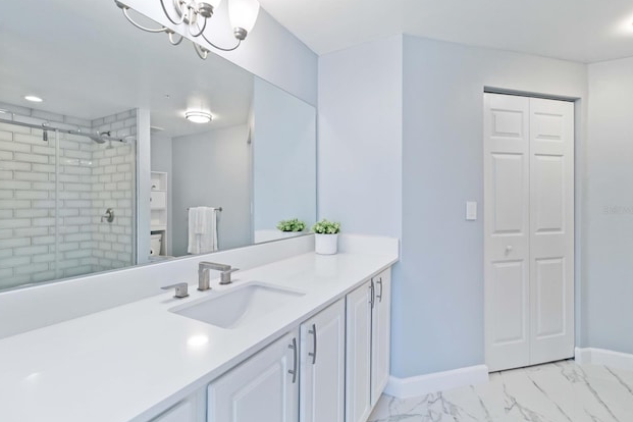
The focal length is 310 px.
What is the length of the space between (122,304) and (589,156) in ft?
10.3

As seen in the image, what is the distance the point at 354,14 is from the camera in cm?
174

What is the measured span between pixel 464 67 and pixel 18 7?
2208 millimetres

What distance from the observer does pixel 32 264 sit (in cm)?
84

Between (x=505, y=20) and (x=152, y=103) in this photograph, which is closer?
(x=152, y=103)

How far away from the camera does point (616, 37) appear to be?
1992 millimetres

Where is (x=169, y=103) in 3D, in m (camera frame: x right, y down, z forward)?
(-0.59, -0.43, 1.22)

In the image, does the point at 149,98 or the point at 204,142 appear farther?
the point at 204,142

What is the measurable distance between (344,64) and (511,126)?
50.6 inches

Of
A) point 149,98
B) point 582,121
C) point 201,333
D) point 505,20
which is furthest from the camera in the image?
point 582,121

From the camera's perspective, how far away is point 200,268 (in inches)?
47.0

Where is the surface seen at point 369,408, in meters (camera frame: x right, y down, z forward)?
(0.27, 0.99, 1.55)

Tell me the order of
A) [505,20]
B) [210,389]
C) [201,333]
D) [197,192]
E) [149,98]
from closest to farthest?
[210,389] → [201,333] → [149,98] → [197,192] → [505,20]

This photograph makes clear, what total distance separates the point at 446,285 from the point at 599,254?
1.37 metres

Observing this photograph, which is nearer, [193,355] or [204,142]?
[193,355]

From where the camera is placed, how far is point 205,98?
4.57ft

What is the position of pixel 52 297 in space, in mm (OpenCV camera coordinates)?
(-741, 241, 851)

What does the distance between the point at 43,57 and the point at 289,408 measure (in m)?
1.25

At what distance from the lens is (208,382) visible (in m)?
0.65

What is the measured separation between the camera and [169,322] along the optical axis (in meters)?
0.87

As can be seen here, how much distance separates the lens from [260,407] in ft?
2.64

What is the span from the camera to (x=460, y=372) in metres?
2.04

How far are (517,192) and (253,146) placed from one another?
75.0 inches
